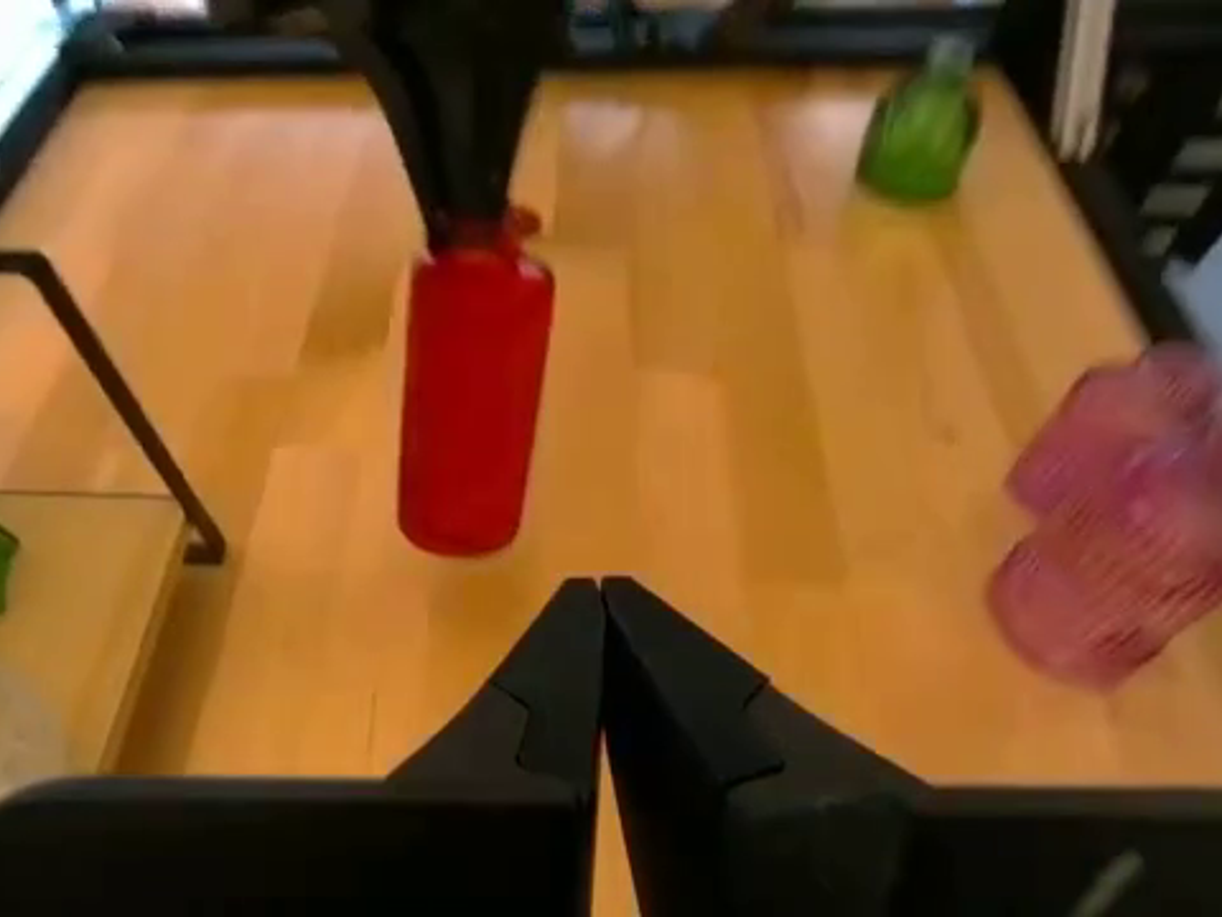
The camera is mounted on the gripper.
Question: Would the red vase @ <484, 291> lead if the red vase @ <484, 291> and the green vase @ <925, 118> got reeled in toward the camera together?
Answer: yes

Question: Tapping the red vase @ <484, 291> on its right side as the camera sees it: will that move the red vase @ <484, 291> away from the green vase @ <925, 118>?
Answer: yes

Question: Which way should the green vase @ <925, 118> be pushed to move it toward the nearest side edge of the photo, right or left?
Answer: right

